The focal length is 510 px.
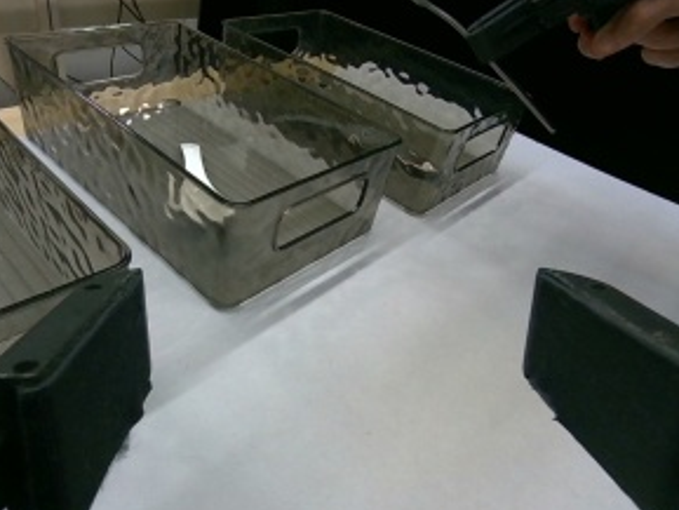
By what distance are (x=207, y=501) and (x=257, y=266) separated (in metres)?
0.13

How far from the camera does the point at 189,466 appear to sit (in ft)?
0.72

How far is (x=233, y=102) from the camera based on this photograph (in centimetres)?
44.5

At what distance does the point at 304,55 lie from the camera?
588mm

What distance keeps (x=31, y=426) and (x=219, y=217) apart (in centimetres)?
20.3

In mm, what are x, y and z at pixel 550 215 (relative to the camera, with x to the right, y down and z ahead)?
(189, -36, 474)

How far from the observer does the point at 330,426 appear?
252 millimetres

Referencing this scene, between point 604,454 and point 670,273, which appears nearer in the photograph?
point 604,454

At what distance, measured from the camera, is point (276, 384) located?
26.5cm

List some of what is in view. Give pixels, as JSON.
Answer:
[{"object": "fork", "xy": [518, 92]}]

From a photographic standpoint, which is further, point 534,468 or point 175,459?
point 534,468

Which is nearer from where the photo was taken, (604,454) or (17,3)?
(604,454)

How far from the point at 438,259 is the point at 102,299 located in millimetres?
322

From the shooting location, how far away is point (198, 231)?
0.902 feet

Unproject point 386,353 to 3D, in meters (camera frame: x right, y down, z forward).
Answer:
(0.027, 0.057, 0.299)

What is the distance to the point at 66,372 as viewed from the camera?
0.06m

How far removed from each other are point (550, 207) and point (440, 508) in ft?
1.08

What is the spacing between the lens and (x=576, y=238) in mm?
449
